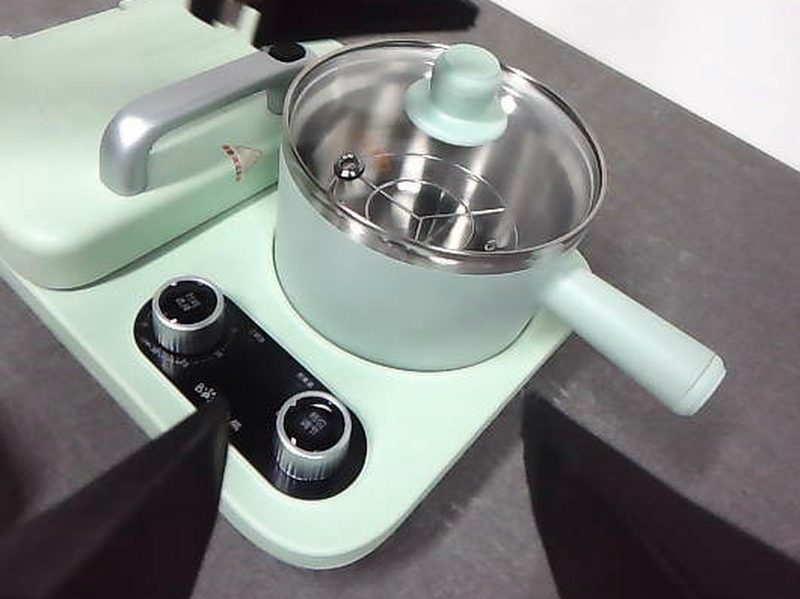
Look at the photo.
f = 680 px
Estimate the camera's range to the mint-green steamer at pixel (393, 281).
29.5 cm.
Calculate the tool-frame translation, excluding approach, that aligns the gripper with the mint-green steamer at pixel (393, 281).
Right by 0.8 cm, down by 4.5 cm.
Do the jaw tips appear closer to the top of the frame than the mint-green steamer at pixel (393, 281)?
No.
